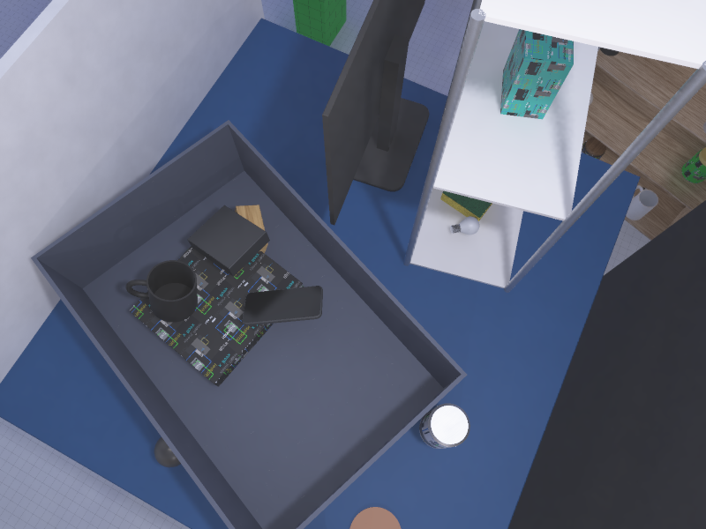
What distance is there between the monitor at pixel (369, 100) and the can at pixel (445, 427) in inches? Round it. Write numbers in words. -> Twenty-one inches
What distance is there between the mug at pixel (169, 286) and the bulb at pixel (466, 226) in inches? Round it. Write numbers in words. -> Twenty-two inches
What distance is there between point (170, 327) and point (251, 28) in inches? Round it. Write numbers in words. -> Twenty-eight inches
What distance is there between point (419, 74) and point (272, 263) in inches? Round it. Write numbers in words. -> Fifty-nine inches
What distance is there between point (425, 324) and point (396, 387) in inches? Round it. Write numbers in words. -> Five inches
